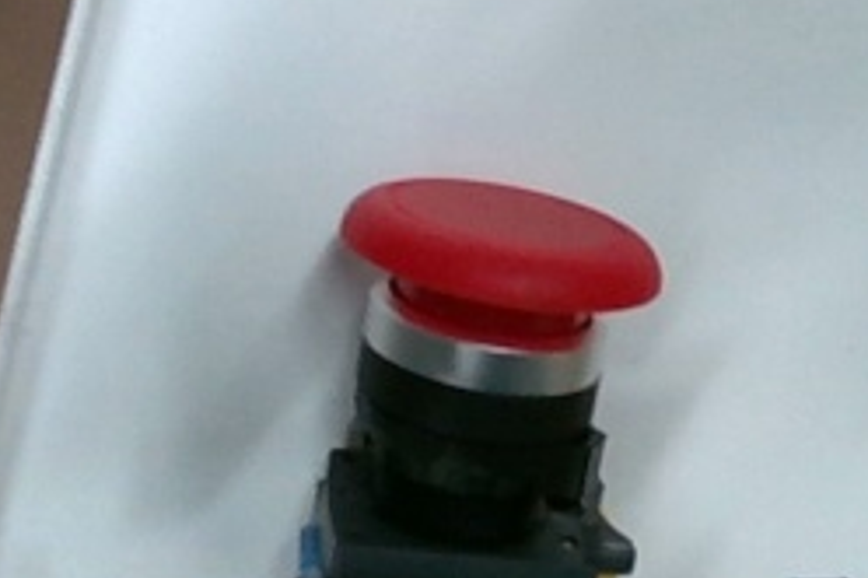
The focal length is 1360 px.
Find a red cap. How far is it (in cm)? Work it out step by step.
Location: (488, 260)
Endpoints: (344, 239), (655, 291)
Size in pixels = √((655 − 344)² + (291 − 239)²) = 315 px
Real size ≈ 3.7 cm
Depth = focal length × real size / size in pixels = 1360 × 3.7 / 315 = 16.0 cm
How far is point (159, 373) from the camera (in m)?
0.179
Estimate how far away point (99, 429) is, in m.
0.179
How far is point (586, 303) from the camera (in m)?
0.153
